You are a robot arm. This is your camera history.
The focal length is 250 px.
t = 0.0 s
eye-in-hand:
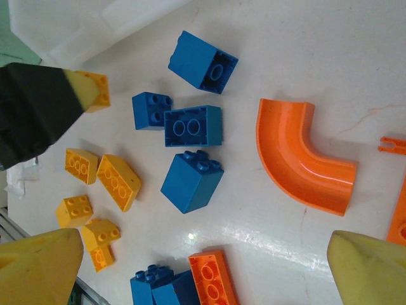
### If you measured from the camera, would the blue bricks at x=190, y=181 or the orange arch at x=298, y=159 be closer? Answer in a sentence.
Measured from the camera, the closer of the blue bricks at x=190, y=181 and the orange arch at x=298, y=159 is the orange arch.

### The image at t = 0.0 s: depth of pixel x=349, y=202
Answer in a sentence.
The distance from the camera to pixel x=349, y=202 is 15.6 centimeters.

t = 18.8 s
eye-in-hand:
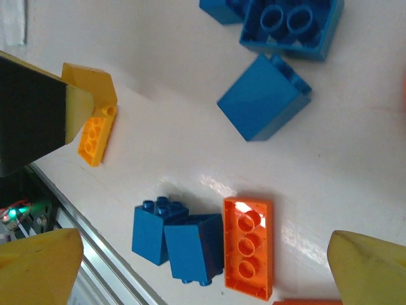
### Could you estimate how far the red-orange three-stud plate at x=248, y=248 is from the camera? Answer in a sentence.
The z-distance from the camera to the red-orange three-stud plate at x=248, y=248 is 16.9 centimeters.

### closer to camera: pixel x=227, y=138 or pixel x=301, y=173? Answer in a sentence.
Of pixel x=227, y=138 and pixel x=301, y=173, the camera is closer to pixel x=301, y=173.

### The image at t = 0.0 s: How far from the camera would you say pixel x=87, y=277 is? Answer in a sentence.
Measured from the camera, pixel x=87, y=277 is 37.0 centimeters away.

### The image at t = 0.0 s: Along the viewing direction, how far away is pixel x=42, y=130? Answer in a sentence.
From the lens, pixel x=42, y=130 is about 18.2 centimeters away.

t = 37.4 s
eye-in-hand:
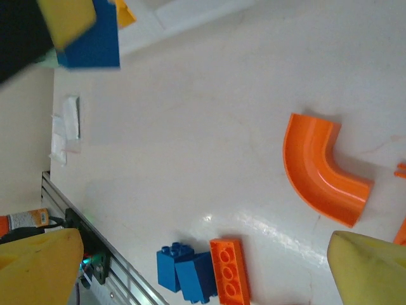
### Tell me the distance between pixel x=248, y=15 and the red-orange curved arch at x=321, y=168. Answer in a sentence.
The distance separating pixel x=248, y=15 and the red-orange curved arch at x=321, y=168 is roughly 15.5 centimeters.

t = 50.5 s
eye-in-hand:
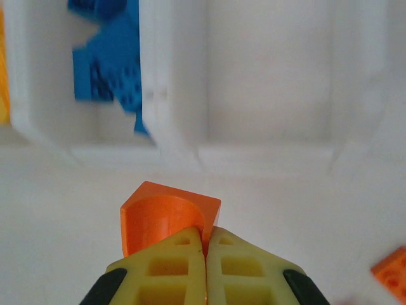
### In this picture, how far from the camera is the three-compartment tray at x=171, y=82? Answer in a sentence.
The estimated depth of the three-compartment tray at x=171, y=82 from the camera is 15.1 centimeters.

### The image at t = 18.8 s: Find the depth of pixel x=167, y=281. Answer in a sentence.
In camera coordinates, pixel x=167, y=281 has a depth of 22.6 centimeters.

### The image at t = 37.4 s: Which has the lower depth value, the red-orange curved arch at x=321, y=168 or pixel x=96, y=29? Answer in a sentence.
From the camera's viewpoint, the closer of the red-orange curved arch at x=321, y=168 and pixel x=96, y=29 is pixel x=96, y=29.

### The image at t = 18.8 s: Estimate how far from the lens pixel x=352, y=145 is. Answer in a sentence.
Measured from the camera, pixel x=352, y=145 is 13.9 centimeters away.

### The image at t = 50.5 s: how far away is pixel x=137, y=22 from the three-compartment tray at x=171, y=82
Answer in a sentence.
The estimated distance from pixel x=137, y=22 to the three-compartment tray at x=171, y=82 is 8.6 centimeters.

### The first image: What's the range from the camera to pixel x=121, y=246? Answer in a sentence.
Judging by eye, pixel x=121, y=246 is 31.1 centimeters from the camera.

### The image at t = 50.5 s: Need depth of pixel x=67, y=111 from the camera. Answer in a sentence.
Seen from the camera, pixel x=67, y=111 lies at a depth of 22.2 centimeters.

